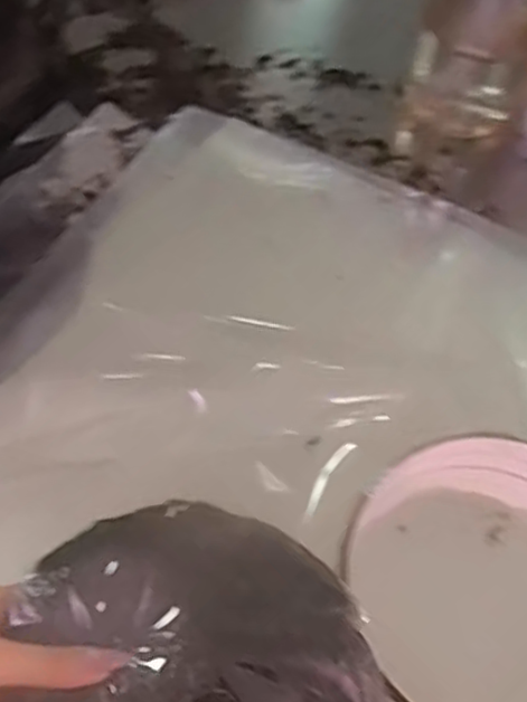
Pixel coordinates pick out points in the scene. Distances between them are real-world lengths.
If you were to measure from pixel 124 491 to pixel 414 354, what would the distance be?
21.6 cm

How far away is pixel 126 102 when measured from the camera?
698 mm

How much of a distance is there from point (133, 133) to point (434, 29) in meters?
0.26

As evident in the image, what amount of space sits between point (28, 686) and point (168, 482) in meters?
0.17

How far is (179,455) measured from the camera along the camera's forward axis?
504 millimetres

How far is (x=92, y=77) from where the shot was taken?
710 mm

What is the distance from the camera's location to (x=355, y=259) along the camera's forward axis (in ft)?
1.94

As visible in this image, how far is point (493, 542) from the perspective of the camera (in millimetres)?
481

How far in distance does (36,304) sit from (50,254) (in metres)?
0.04

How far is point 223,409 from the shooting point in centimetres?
51.6

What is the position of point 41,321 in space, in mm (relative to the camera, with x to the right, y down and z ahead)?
(-155, -19, 560)

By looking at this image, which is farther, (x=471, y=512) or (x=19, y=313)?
(x=19, y=313)

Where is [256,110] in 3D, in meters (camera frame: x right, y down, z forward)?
(-0.006, -0.199, 0.699)

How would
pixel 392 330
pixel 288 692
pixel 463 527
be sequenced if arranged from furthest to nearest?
pixel 392 330
pixel 463 527
pixel 288 692

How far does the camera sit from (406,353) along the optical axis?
545 mm

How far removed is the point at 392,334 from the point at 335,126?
0.755 ft

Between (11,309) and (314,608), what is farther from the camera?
(11,309)

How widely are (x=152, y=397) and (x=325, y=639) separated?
21.2 cm

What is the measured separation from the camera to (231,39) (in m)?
0.80

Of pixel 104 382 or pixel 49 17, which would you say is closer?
pixel 104 382

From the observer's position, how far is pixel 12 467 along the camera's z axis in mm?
494

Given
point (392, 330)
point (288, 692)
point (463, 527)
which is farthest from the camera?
point (392, 330)

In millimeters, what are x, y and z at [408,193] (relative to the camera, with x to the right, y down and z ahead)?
(117, -123, 654)
